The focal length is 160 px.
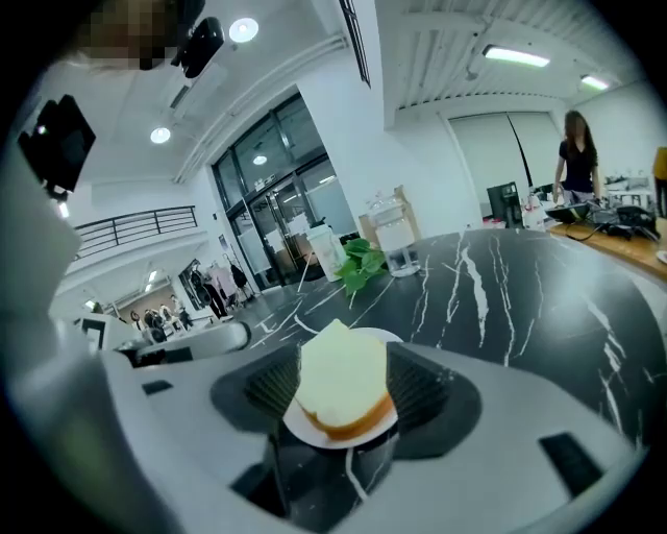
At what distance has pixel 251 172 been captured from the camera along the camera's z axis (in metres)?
3.502

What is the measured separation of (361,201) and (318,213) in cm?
103.0

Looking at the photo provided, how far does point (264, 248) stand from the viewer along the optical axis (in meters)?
3.858

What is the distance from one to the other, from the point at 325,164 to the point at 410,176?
69.33 inches

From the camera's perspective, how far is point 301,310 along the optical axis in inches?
15.85

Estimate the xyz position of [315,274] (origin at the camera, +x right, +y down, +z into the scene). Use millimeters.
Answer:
(-337, 138, 2318)

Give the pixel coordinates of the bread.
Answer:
(343, 379)

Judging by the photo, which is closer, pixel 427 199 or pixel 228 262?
pixel 427 199

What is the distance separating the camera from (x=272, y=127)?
3011 mm

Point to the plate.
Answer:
[311, 429]

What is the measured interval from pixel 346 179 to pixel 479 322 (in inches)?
127.26

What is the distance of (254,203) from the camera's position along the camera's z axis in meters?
3.653

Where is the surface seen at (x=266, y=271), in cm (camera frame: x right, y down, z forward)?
(-196.5, 16.8, 410.1)

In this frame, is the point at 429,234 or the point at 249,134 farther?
the point at 249,134

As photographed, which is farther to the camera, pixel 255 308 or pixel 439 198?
pixel 255 308

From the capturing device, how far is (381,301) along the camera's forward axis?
0.287 meters

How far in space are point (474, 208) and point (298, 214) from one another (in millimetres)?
3650

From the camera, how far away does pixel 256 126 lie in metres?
3.070

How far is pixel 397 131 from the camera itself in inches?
90.09
